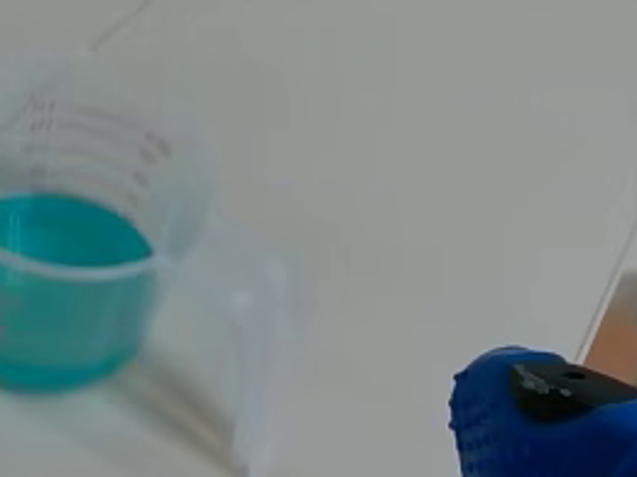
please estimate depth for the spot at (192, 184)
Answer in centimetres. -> about 32.5 centimetres
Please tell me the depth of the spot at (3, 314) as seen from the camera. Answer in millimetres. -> about 299 millimetres
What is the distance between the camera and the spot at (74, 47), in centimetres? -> about 47.1 centimetres
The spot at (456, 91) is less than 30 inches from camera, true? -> yes
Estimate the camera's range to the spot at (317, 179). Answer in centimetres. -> about 46.1 centimetres
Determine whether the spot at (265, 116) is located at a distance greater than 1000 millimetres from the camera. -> no
